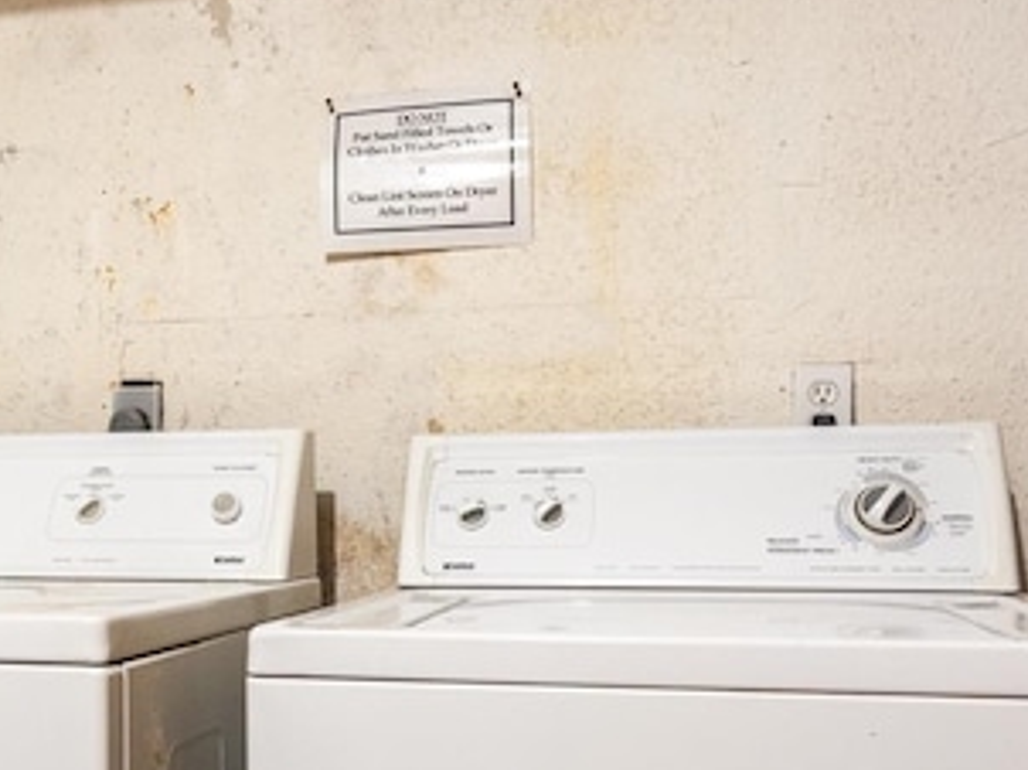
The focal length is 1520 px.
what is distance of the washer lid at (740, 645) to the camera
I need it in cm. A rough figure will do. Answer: 111 cm
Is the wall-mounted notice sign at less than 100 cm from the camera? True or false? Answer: false
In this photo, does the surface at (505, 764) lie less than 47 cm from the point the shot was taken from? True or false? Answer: false
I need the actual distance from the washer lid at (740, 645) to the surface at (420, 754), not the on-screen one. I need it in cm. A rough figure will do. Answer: 25 cm
